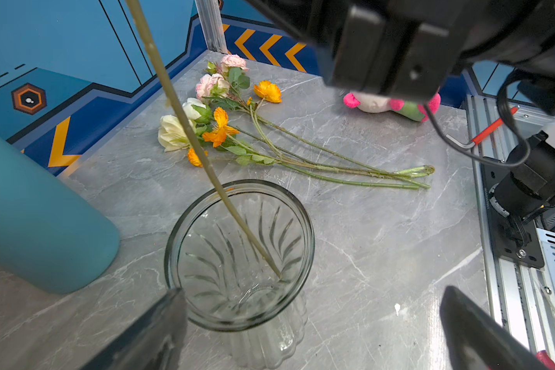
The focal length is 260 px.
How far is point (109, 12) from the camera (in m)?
0.506
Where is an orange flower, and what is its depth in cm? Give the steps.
Position in the image: (268, 90)
Opposite edges: (255, 85), (281, 97)
Size in the image = sqrt((281 - 255)^2 + (97 - 85)^2) = 29 px
Physical size ≈ 6.3 cm
Depth = focal length * physical size / size in the image = 260 * 6.3 / 29 = 56.5 cm
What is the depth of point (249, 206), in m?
0.212
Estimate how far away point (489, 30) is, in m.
0.085
